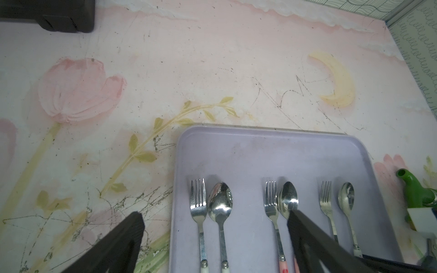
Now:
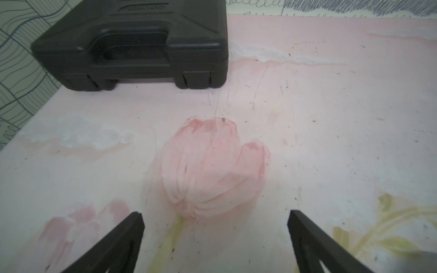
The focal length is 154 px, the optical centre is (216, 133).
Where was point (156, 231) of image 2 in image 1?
[39, 132]
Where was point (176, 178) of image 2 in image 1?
[52, 101]
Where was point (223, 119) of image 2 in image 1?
[92, 59]
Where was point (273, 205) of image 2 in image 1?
[123, 111]
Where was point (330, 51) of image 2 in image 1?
[190, 8]
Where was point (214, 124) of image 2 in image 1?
[84, 63]
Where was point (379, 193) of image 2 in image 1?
[185, 100]
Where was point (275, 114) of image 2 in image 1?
[135, 56]
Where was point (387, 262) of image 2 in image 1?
[177, 128]
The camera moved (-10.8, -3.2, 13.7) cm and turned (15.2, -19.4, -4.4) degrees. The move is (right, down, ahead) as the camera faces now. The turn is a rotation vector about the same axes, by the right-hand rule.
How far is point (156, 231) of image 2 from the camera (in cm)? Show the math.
In image 1: (39, 132)
Lens distortion: small, but non-square pixels can throw off triangulation
Depth ≈ 13.3 cm
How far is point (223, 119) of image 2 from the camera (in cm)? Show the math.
In image 1: (92, 59)
Lens distortion: small, but non-square pixels can throw off triangulation
Depth ≈ 19.3 cm
